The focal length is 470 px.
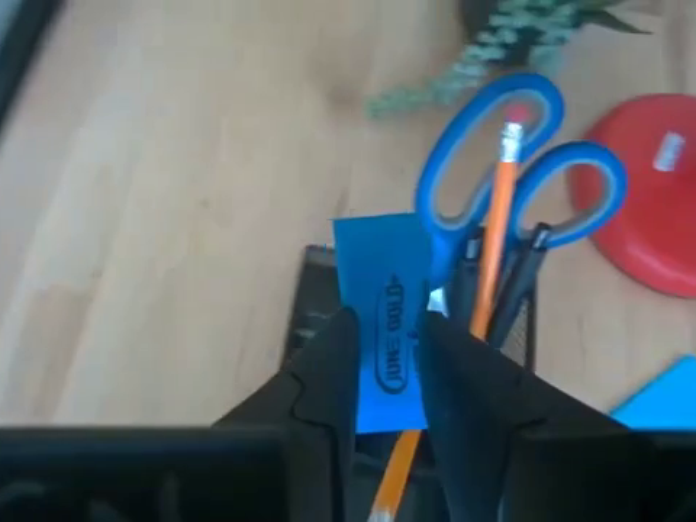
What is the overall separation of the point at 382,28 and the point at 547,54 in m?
0.127

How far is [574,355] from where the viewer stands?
29.4 centimetres

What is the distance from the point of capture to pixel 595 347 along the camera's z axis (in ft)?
0.974

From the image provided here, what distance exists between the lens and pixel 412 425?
0.359 ft

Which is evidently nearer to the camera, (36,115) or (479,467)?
(479,467)

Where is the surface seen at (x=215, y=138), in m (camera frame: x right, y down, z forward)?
(-0.092, -0.085, 0.325)

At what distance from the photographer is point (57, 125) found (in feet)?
1.051

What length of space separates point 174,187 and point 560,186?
26.7 cm

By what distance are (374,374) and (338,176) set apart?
0.231m

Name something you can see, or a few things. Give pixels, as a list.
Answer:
- black wire-mesh organizer (319, 313)

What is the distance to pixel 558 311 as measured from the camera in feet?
0.994

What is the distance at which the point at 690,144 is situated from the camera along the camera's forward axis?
321 millimetres

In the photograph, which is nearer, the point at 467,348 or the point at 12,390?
the point at 467,348

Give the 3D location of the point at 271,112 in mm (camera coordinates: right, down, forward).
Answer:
(-54, -106, 335)

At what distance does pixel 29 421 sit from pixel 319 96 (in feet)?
0.898

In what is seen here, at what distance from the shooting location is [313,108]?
339mm

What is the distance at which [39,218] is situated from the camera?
11.69 inches

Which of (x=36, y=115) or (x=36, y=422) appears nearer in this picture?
(x=36, y=422)
